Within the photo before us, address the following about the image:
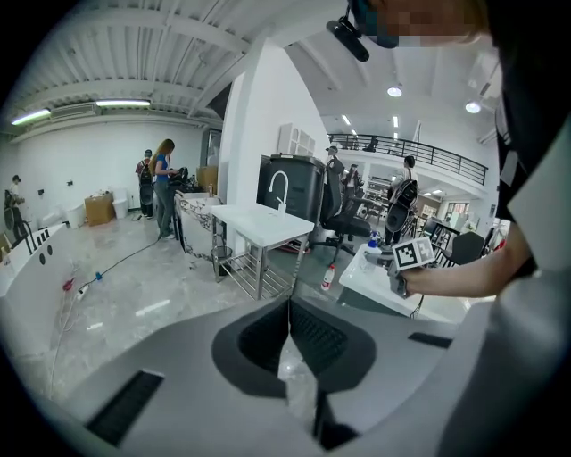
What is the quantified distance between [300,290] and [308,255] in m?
0.460

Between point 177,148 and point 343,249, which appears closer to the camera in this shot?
point 343,249

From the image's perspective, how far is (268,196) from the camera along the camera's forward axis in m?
1.492

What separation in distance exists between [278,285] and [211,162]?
2.729m

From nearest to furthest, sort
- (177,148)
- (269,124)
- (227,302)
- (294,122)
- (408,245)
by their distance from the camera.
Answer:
(408,245), (227,302), (269,124), (294,122), (177,148)

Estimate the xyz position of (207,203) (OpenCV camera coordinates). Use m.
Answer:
(-0.821, -0.267, 1.302)

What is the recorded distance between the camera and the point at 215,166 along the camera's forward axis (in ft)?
6.395

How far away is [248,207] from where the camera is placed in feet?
3.862

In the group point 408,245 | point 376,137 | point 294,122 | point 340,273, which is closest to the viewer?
point 408,245

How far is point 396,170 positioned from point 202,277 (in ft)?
21.930

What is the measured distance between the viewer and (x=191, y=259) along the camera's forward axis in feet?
4.456

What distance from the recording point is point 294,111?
7.768ft

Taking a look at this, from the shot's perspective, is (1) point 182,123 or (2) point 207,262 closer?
(2) point 207,262

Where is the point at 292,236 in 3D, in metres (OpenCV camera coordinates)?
(0.042, 0.047, 0.801)

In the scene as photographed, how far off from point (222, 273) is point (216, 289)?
22.2 cm

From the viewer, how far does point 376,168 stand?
16.007 ft

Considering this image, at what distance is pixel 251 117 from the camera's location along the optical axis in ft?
3.286

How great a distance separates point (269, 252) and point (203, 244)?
77.7cm

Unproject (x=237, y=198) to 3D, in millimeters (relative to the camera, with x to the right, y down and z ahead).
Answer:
(-452, -292, 1232)

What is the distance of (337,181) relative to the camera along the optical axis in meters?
1.544

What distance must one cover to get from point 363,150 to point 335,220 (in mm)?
5854

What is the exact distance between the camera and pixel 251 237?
26.82 inches

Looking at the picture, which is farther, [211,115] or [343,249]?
[211,115]
